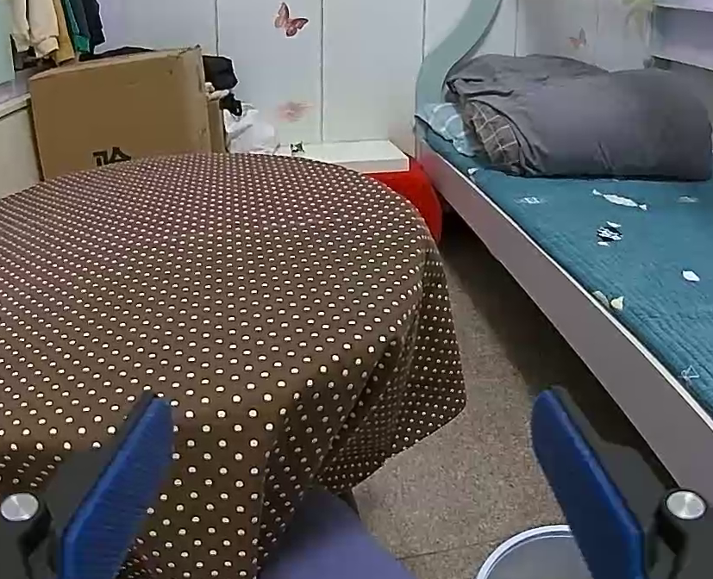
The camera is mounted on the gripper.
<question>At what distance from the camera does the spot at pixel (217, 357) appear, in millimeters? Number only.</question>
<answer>306</answer>
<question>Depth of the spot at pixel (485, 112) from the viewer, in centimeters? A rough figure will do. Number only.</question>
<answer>153</answer>
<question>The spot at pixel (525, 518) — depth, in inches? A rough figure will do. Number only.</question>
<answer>38</answer>
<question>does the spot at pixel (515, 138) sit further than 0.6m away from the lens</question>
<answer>Yes.</answer>
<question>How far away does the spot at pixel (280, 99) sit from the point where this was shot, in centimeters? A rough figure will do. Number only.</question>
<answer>191</answer>
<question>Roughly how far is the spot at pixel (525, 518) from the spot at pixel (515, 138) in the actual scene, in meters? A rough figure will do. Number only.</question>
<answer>1.02</answer>
